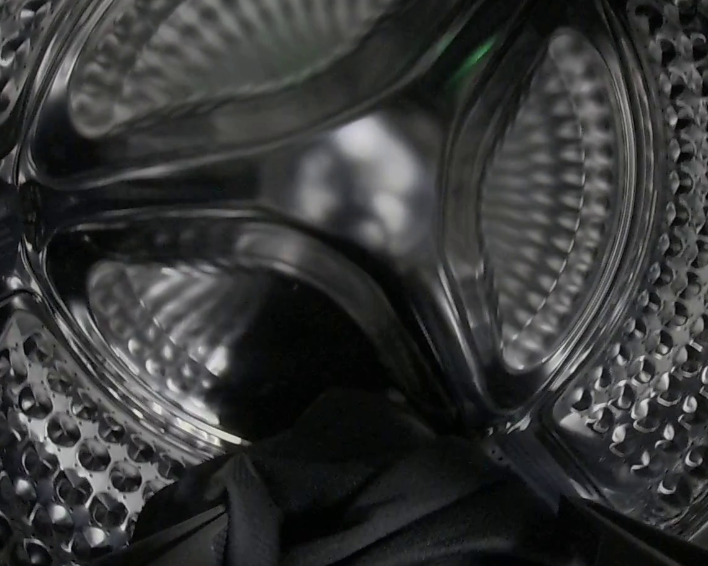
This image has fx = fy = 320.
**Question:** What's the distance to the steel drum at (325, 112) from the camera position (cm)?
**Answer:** 17.3 cm.

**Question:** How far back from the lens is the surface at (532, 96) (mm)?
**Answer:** 192 mm.

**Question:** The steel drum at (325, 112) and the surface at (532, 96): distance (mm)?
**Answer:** 143 mm.

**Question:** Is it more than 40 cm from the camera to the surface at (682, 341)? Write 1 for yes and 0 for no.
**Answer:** 0

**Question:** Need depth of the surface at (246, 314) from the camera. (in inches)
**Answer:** 8.6 in.

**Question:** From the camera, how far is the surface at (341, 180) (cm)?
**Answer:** 18.3 cm.

